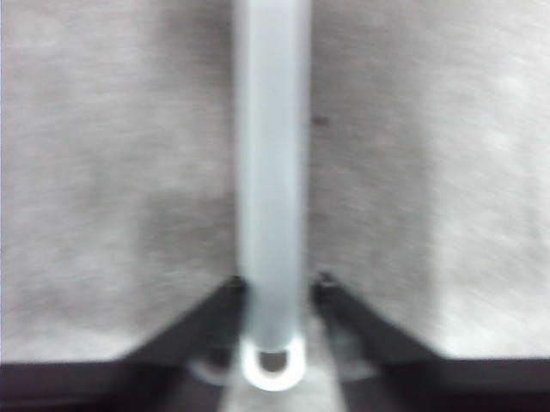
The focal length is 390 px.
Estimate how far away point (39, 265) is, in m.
0.131
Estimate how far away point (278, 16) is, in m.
0.120
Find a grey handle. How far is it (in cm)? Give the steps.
Pixel: (271, 154)
Endpoints: (236, 196), (306, 196)
Size in the image = 306 - 236 = 70 px
Actual size: about 2.4 cm
Distance = focal length * actual size / size in the image = 390 * 2.4 / 70 = 13.4 cm
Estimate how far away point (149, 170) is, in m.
0.134
